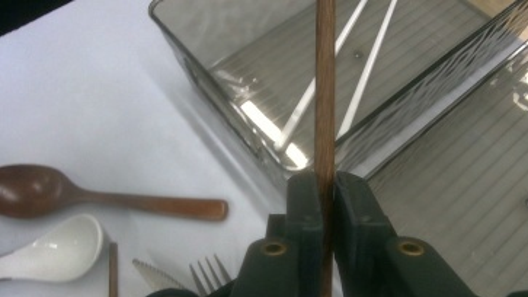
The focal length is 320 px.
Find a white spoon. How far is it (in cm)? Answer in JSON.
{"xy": [57, 258], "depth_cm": 21.8}
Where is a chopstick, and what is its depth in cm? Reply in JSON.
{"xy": [114, 291], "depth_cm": 21.2}
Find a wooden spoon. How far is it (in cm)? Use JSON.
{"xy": [32, 189], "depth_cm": 22.5}
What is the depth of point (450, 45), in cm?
27.5
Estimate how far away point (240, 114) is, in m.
0.17
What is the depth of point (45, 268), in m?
0.21
